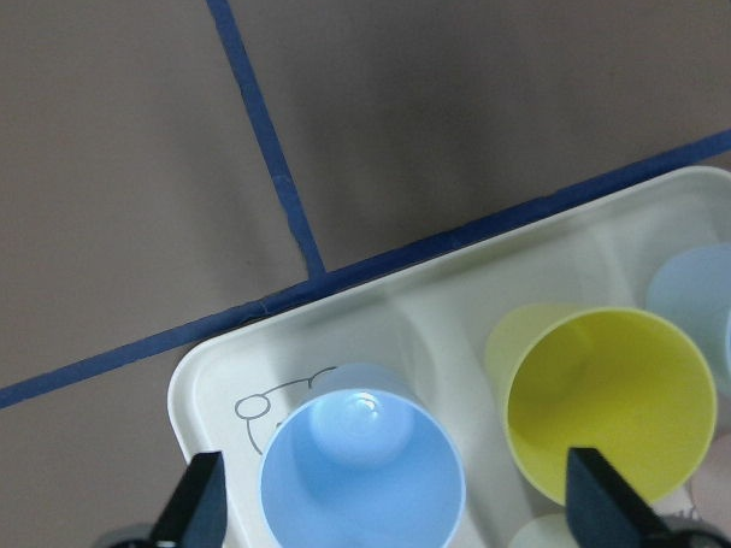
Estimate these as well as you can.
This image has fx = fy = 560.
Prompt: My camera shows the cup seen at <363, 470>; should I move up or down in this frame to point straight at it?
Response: Down.

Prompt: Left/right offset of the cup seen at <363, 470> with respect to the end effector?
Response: 0.6 cm to the left.

